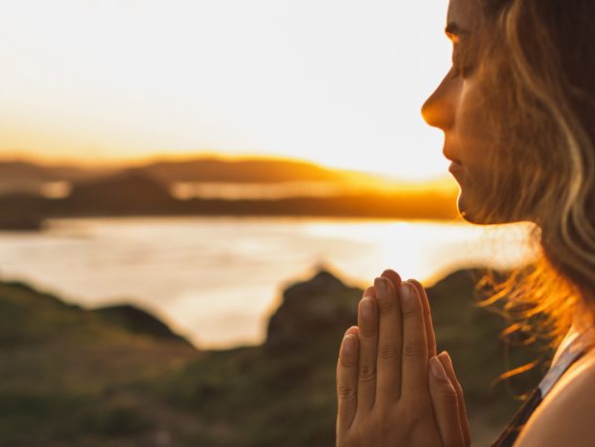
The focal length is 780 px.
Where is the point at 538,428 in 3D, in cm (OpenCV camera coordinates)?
(43, 37, 140)

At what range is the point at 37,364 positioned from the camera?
13886 mm

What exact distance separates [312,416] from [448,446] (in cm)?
817

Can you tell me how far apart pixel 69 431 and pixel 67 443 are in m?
0.35

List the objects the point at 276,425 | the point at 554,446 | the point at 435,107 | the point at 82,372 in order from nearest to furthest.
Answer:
the point at 554,446, the point at 435,107, the point at 276,425, the point at 82,372

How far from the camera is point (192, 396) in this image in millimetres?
11470

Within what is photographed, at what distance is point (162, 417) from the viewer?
10703 mm

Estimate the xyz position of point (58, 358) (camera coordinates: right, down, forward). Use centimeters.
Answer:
(-443, 250, 1438)

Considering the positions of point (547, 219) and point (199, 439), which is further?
point (199, 439)

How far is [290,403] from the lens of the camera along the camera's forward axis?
1050 cm

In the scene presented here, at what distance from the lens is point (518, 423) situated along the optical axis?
1.61m

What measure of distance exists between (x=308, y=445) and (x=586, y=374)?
824 centimetres

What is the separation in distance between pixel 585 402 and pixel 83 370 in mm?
13163

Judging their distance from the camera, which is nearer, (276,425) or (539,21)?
(539,21)

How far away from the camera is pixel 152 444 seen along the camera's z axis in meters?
9.81

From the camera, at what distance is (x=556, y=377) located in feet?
5.27

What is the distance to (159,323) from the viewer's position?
65.7 feet

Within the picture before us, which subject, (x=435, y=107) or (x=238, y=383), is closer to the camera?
(x=435, y=107)

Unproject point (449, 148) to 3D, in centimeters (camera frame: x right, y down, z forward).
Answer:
(34, -17, 175)

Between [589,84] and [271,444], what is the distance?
8.64m

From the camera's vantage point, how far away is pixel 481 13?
1.67m

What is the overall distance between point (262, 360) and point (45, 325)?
728 cm

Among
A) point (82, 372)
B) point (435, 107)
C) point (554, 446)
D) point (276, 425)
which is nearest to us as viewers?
point (554, 446)
